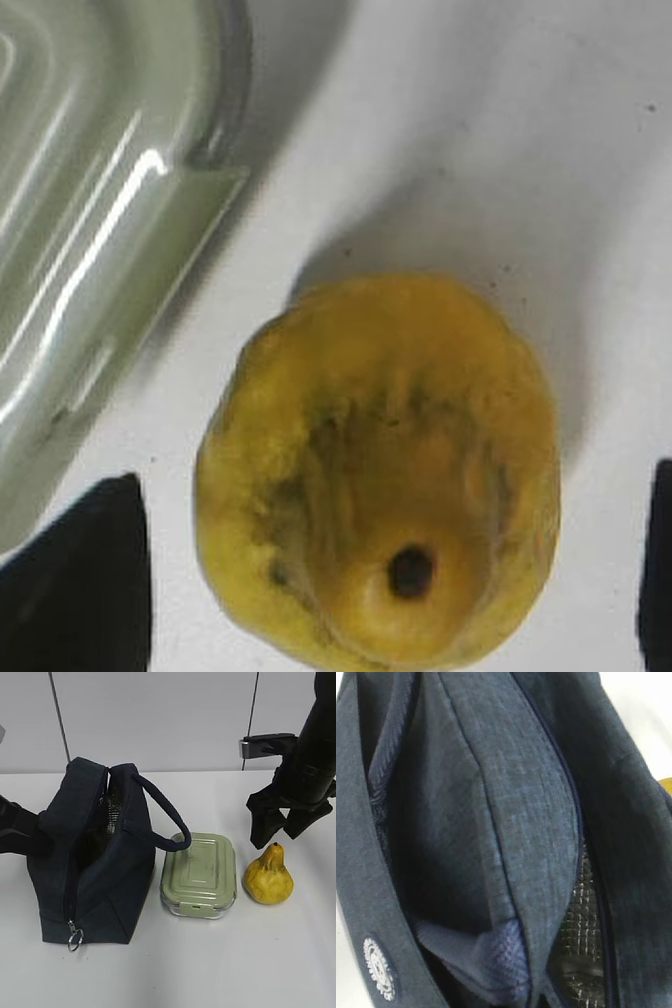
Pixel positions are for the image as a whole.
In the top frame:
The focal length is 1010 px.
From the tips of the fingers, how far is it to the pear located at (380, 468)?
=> 18 mm.
